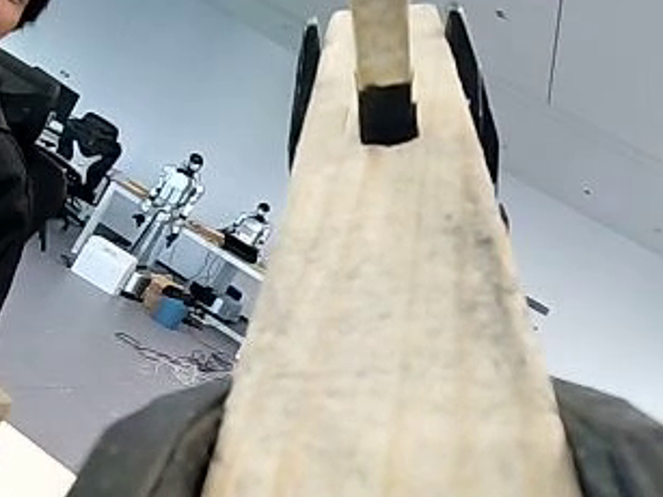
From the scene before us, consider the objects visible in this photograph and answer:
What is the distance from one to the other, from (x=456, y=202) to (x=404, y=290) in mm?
20

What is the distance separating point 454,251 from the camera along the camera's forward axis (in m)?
0.093

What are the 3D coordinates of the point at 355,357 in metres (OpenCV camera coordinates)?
(0.003, 0.014, 0.081)

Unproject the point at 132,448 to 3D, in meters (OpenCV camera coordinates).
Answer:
(-0.021, 0.021, 0.068)

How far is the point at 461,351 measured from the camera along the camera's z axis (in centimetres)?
8.0

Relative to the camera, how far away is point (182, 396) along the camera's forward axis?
0.256 feet

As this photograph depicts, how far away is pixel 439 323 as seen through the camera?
8.4 cm

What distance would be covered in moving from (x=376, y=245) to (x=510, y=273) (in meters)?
0.020

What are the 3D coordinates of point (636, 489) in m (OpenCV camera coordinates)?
(0.029, 0.023, 0.059)

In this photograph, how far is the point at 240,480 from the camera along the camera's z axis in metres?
0.070

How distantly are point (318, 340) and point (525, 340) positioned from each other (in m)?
0.027

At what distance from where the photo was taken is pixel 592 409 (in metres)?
0.069

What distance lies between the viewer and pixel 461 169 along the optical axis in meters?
0.107

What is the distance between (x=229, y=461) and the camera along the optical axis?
0.072 m

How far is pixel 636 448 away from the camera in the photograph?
0.063 meters

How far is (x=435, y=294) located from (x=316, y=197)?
0.029 meters

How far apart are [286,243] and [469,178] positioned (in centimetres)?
3.1

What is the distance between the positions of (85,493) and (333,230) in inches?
2.05
